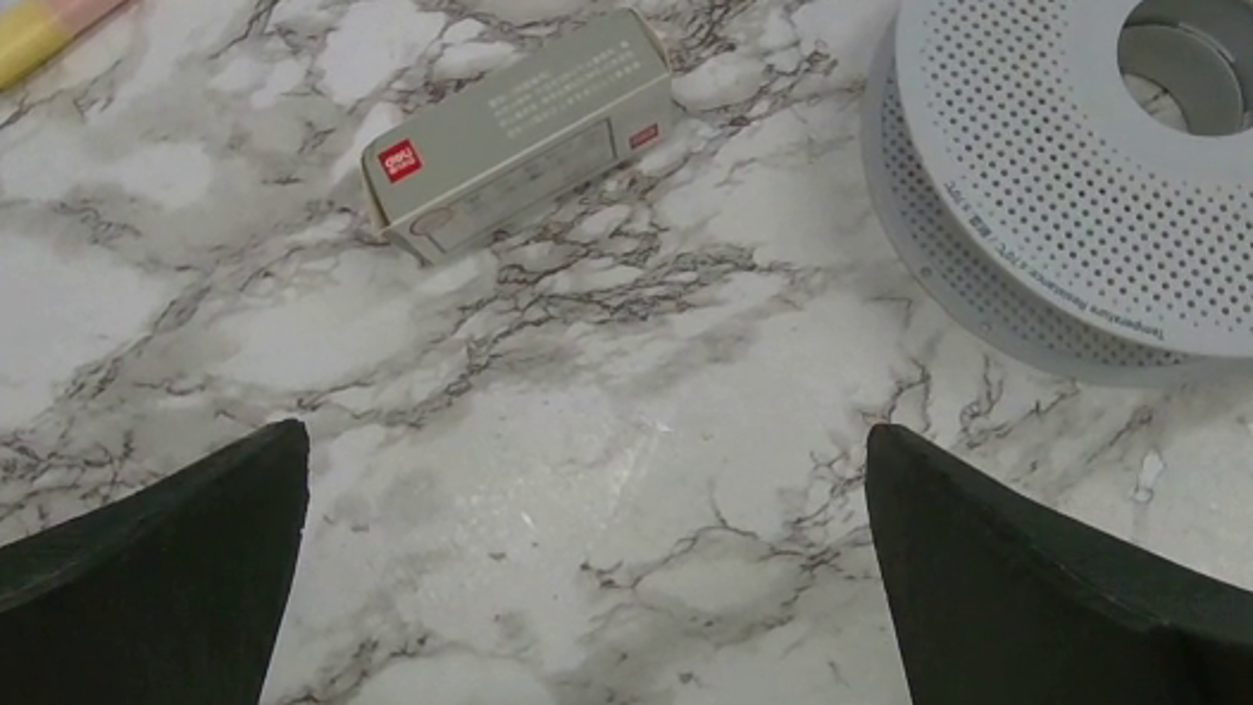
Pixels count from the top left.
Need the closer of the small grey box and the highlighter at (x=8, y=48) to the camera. the small grey box
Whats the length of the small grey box about 117 mm
